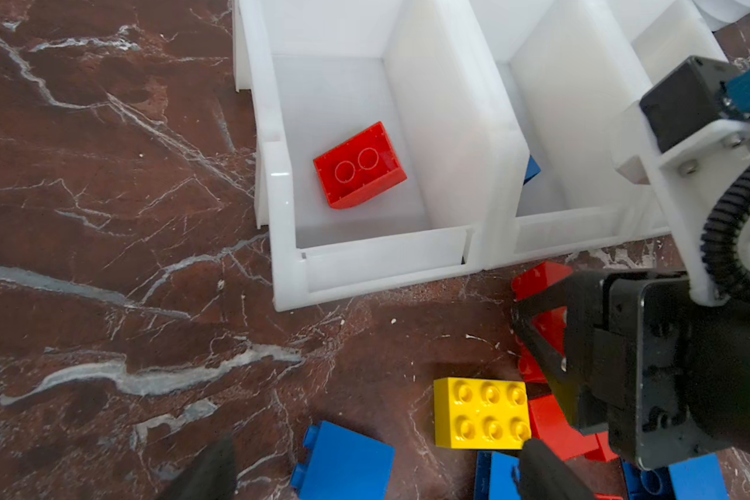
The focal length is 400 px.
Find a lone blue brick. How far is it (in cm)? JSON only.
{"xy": [345, 472], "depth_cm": 18.4}
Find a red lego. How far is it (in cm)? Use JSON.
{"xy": [359, 165], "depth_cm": 23.5}
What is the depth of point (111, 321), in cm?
19.0
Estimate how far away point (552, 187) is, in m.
0.308
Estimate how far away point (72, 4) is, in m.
0.244
